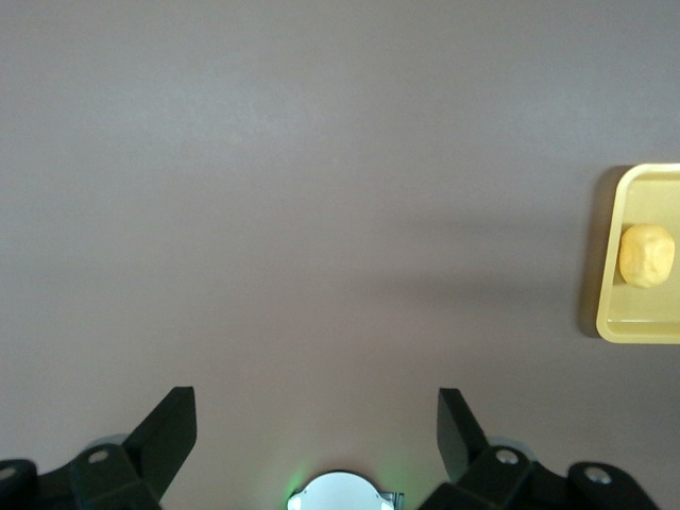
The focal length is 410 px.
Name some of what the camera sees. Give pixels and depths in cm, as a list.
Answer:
- potato [647,256]: 56.8 cm

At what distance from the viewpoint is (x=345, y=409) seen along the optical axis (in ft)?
2.268

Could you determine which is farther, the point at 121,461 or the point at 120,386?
the point at 120,386

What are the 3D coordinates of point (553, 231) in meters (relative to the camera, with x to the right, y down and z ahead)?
(0.309, -0.042, 0.604)

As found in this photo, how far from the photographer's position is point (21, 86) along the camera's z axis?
23.46 inches

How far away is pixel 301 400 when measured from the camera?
69.2 centimetres

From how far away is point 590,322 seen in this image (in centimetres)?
63.3

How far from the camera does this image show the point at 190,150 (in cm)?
60.4

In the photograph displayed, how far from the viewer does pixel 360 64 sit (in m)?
0.563

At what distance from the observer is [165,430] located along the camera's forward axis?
0.126 metres

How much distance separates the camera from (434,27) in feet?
1.794

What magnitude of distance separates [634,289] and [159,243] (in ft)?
2.400

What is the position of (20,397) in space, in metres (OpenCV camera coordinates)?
(-0.571, 0.245, 0.723)

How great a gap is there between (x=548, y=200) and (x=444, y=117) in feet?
0.635

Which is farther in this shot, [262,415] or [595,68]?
[262,415]

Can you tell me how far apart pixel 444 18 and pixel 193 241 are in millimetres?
478

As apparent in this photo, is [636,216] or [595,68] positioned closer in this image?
[595,68]

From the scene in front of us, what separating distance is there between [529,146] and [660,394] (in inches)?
17.92
